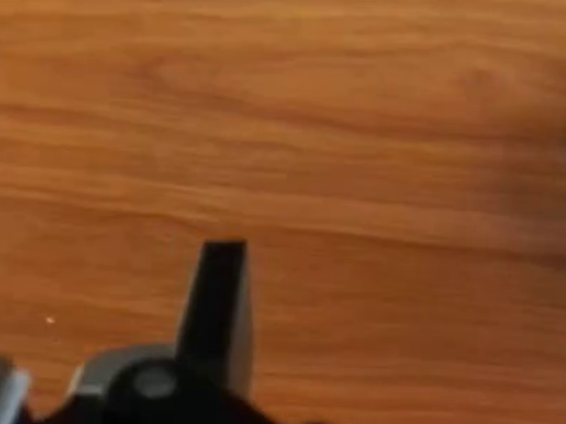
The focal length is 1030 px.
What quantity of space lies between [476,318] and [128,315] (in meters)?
0.153

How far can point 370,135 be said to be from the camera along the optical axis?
0.424 meters

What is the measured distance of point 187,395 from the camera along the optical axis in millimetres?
115

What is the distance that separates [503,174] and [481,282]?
0.157 feet

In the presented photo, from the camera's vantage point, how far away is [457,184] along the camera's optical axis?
1.386 ft

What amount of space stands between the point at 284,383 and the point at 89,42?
0.558 ft

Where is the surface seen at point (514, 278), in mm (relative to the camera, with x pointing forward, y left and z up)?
(428, -97, -28)

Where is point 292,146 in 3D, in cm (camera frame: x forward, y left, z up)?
(43.2, -0.5, 2.8)

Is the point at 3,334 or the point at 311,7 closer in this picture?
the point at 311,7

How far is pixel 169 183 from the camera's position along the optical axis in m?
0.444

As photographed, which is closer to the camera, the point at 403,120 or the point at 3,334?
the point at 403,120

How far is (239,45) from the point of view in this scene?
16.67 inches

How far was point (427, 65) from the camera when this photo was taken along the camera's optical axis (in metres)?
0.412

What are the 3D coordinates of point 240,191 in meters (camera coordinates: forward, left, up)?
(0.440, 0.017, 0.009)

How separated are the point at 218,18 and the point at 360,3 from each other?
5.9cm

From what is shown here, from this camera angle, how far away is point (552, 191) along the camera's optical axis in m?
0.416

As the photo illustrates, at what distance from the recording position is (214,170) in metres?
0.440

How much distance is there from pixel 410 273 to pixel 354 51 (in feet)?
0.319

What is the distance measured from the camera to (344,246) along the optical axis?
438mm
